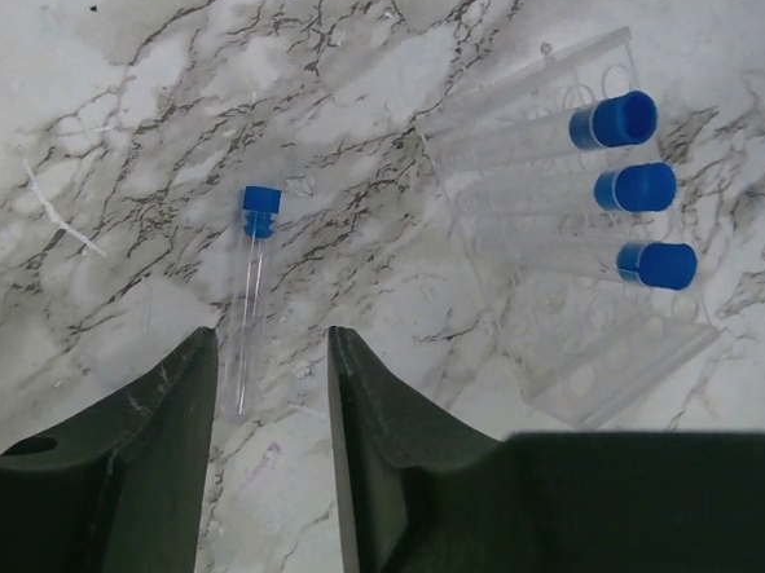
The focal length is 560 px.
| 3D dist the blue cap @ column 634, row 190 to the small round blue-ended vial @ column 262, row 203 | 11 centimetres |
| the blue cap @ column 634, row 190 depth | 14 centimetres |
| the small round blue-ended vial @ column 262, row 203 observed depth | 19 centimetres |
